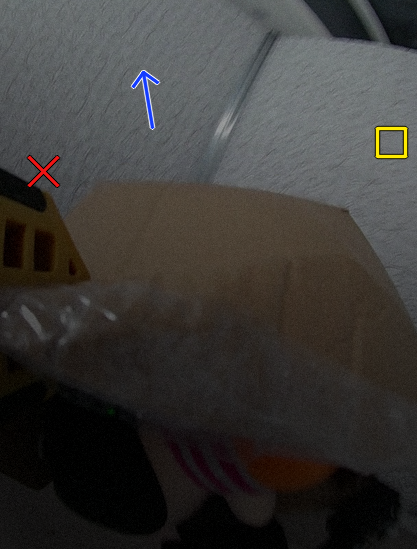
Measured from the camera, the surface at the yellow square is 41.7cm away.
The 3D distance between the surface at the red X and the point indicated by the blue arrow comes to 29.8cm.
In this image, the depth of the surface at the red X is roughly 45.1cm.
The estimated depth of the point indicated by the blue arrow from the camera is 46.4cm.
